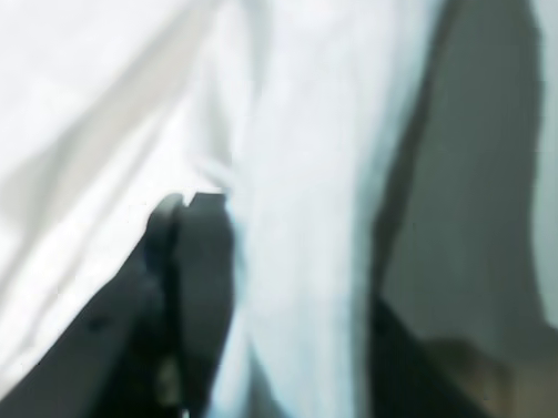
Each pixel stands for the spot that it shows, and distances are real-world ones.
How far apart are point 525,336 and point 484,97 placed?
51mm

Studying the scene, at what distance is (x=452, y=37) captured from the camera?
0.12m

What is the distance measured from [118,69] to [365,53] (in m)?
0.07

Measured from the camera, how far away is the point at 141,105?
0.16 meters

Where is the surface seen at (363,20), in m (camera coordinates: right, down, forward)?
(0.017, -0.037, 0.125)

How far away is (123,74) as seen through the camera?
6.41 inches

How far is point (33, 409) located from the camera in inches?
2.67

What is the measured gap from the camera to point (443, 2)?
12.2 centimetres

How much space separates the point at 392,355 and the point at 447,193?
6.0 centimetres

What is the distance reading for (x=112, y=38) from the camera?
0.537 ft

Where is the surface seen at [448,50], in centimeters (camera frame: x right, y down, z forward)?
(3.3, -3.1, 12.3)

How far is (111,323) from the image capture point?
0.276 ft

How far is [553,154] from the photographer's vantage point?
12.1 centimetres

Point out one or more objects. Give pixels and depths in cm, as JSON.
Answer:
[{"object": "t-shirt", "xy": [59, 33], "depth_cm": 17.3}]

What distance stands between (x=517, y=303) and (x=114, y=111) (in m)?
0.11
